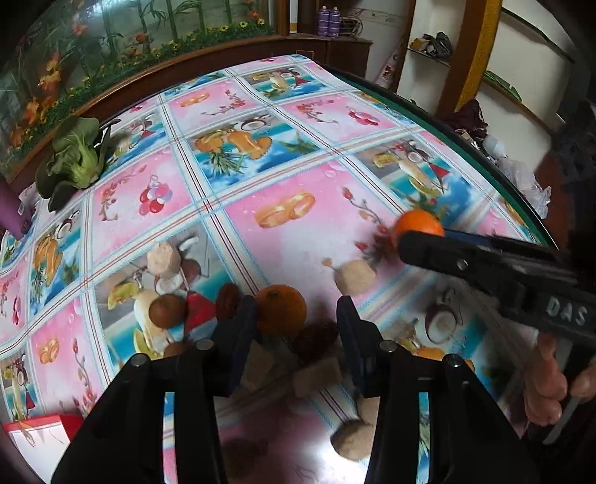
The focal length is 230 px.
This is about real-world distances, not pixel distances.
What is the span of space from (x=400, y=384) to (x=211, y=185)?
20.4 centimetres

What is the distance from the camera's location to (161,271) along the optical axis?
0.135 m

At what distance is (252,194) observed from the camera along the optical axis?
190mm

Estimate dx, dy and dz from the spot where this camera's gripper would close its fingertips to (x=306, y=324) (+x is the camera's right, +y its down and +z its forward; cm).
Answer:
(0.7, 1.4, 0.7)

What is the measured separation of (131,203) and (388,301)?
248 millimetres

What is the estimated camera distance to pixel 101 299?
136 millimetres

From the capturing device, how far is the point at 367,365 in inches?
2.51

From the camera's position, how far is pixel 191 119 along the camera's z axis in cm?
27.1

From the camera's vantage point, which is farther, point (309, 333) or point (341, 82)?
point (341, 82)

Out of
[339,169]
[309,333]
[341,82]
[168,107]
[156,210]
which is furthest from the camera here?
[341,82]

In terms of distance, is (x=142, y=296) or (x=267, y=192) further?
(x=267, y=192)

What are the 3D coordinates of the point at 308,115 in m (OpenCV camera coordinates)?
(0.018, -0.172, 0.268)

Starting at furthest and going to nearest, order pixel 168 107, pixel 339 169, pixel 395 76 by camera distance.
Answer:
pixel 395 76
pixel 168 107
pixel 339 169

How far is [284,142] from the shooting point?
0.232 m

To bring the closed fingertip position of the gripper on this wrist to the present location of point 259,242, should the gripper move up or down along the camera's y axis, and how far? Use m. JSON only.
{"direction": "up", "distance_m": 0.037}

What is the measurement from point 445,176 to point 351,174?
0.123m

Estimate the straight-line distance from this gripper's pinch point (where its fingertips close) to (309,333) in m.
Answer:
0.020

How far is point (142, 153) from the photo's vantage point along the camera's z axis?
0.231 m

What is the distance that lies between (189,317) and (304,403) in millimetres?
92

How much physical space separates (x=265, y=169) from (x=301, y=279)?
0.374 feet

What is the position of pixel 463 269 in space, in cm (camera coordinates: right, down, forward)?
(7.5, 1.1, 8.2)

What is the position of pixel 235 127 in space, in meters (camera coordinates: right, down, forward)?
(-0.075, -0.148, 0.252)

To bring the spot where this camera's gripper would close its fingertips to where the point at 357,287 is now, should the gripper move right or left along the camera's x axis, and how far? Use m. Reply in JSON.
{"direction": "right", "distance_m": 0.039}

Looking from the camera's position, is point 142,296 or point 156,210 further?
point 156,210

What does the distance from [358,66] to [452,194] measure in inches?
56.76

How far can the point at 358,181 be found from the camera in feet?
0.666

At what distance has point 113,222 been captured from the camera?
0.176m
